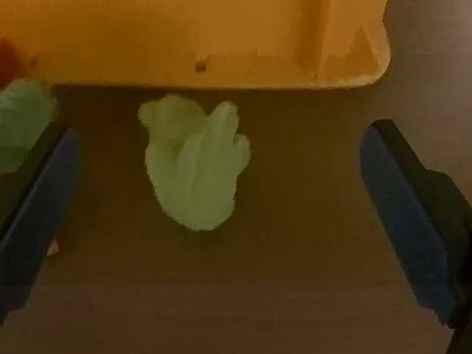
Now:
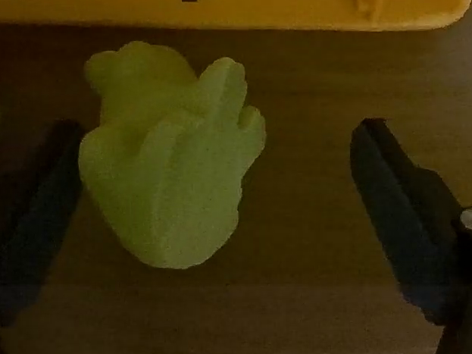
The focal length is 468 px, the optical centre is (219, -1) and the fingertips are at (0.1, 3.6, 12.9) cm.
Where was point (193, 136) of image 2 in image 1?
[208, 149]
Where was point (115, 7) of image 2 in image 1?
[151, 75]
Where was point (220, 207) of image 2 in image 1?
[223, 195]
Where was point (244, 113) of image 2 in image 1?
[236, 137]
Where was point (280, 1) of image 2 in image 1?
[258, 70]
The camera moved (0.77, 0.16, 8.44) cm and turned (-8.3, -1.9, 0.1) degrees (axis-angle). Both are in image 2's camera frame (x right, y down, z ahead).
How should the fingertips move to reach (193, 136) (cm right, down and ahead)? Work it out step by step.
In image 1: (208, 149)
Lens distortion: too large to triangulate
Depth by eye ≈ 9.4 cm
Right of the camera = (x - centre x) × depth / focal length = (193 - 219) × 9.4 / 468 = -0.5 cm
Down from the camera = (y - centre y) × depth / focal length = (136 - (-1)) × 9.4 / 468 = 2.8 cm
From the fingertips = (right, down, depth) - fingertips = (-0.5, 2.8, 9.4) - (0.1, 3.6, 12.9) = (-0.6, -0.8, -3.5) cm
Would closing now pinch that exact spot? maybe
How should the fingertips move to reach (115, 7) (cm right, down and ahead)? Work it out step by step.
In image 1: (151, 75)
Lens distortion: small
Corrected for the turn = (151, 75) rotated by (8.3, 1.9, -0.1) degrees = (168, 6)
Disparity in x = 168 - 115 = 53 px
Pixels from centre = 168 - 219 = -51 px
Depth = (focal length × move right - pixels from centre × move ahead) / disparity = (468 × 0.77 - (-51) × 8.44) / 53 = (360.36 - (-430.44)) / 53 = 790.8 / 53 = 14.9 cm
Right of the camera = (x - centre x) × depth / focal length = (115 - 219) × 14.9 / 468 = -3.3 cm
Down from the camera = (y - centre y) × depth / focal length = (7 - (-1)) × 14.9 / 468 = 0.3 cm
From the fingertips = (right, down, depth) - fingertips = (-3.3, 0.3, 14.9) - (0.1, 3.6, 12.9) = (-3.4, -3.3, 2.0) cm
Would closing now pinch that exact spot? no
